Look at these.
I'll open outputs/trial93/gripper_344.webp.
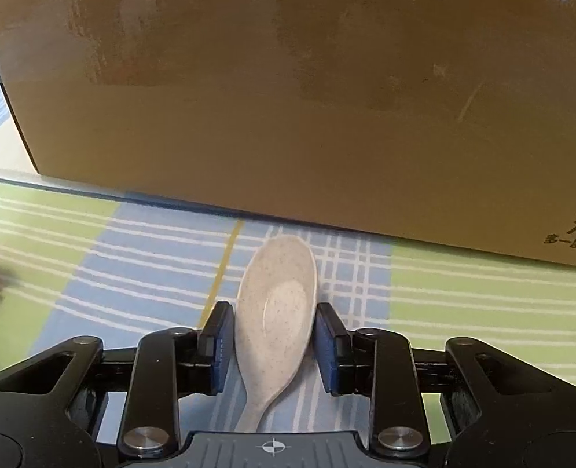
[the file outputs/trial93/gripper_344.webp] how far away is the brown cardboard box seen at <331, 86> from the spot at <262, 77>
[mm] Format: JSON {"answer_mm": 26}
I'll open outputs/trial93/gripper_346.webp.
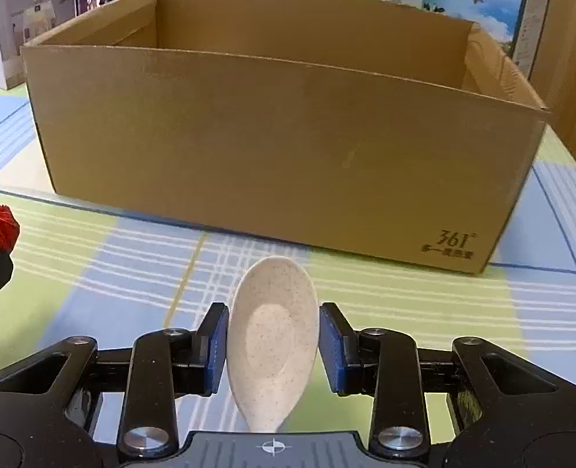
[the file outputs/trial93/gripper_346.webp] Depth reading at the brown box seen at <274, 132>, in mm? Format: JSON {"answer_mm": 241}
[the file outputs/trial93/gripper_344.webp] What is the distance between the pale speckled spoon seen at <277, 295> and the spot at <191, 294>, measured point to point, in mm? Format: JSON {"answer_mm": 53}
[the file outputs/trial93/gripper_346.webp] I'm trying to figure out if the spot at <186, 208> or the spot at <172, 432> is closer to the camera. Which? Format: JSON {"answer": "spot at <172, 432>"}
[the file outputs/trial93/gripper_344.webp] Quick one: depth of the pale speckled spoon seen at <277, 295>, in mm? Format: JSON {"answer_mm": 149}
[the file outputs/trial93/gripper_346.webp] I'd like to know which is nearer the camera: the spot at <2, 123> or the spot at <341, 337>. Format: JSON {"answer": "spot at <341, 337>"}
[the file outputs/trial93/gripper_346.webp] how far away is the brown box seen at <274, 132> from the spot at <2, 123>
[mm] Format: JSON {"answer_mm": 358}
